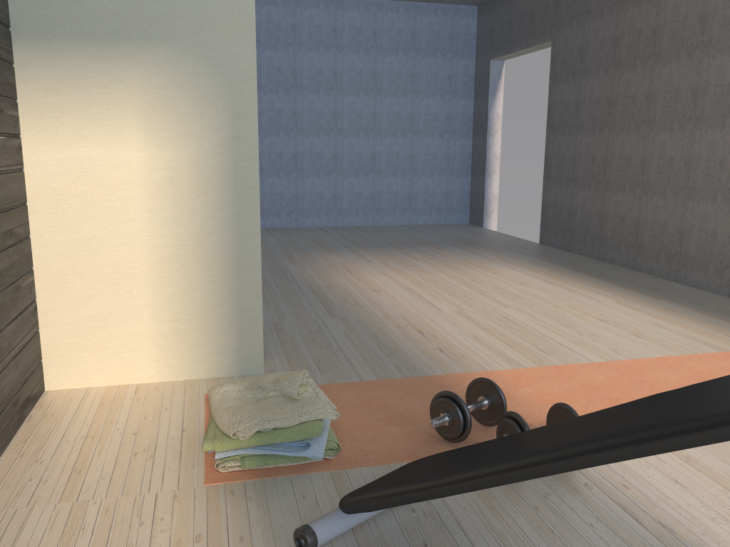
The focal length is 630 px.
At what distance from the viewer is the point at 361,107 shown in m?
7.89

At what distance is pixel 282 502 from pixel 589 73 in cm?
520

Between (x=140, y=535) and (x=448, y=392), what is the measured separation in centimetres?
101

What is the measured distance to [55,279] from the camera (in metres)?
2.49

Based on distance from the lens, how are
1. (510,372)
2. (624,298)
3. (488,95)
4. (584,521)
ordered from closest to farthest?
(584,521), (510,372), (624,298), (488,95)

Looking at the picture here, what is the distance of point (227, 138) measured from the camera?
2546mm

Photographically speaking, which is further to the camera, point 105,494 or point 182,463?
point 182,463

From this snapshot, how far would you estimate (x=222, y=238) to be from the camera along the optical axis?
2617 mm

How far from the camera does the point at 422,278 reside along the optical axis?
484cm

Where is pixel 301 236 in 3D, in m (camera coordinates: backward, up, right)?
(-7.11, 0.41, -0.72)

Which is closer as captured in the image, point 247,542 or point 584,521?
point 247,542

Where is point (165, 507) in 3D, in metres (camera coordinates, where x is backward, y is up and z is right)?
(-1.74, -0.64, -0.55)

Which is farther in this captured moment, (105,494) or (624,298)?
(624,298)

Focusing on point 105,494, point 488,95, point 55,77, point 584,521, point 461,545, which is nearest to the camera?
point 461,545

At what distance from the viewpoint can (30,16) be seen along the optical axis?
2302mm

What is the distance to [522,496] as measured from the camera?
1807 millimetres

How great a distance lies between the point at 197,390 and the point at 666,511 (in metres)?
1.74

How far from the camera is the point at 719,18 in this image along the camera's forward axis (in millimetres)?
4278

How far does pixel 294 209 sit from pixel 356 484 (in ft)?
20.7

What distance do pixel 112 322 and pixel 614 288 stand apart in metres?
3.46

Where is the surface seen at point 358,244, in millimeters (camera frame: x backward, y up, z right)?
(-6555, 299, -63)

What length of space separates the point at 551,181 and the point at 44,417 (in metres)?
5.36

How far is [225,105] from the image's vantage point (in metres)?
2.52
